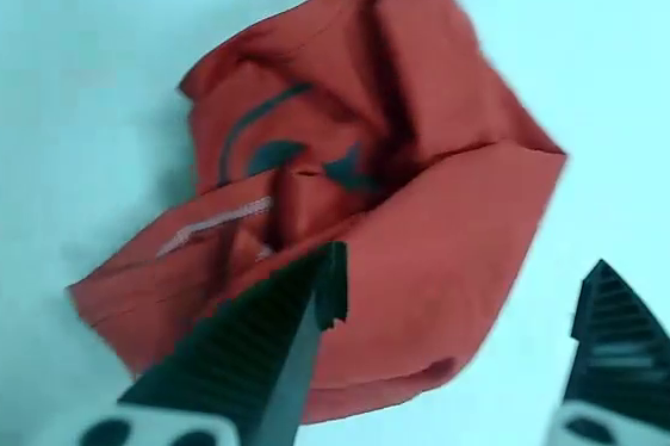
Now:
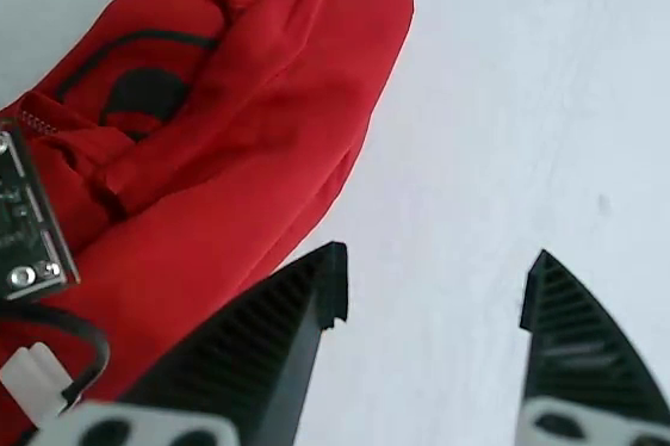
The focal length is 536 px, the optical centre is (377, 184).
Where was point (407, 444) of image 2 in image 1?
out of view
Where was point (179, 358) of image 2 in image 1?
on the gripper
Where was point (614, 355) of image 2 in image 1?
on the gripper
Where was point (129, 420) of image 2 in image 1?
on the gripper
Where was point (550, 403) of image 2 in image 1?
on the gripper
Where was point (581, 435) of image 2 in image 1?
on the gripper
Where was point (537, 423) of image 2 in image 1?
on the gripper
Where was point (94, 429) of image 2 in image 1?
on the gripper
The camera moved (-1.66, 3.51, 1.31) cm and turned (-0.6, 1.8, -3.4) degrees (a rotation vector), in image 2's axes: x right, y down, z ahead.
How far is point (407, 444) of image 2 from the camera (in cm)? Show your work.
In image 1: out of view, so can't triangulate
Depth: about 26.0 cm
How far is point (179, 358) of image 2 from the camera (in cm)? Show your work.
In image 1: it moves with the camera, so can't triangulate
Depth: about 9.2 cm
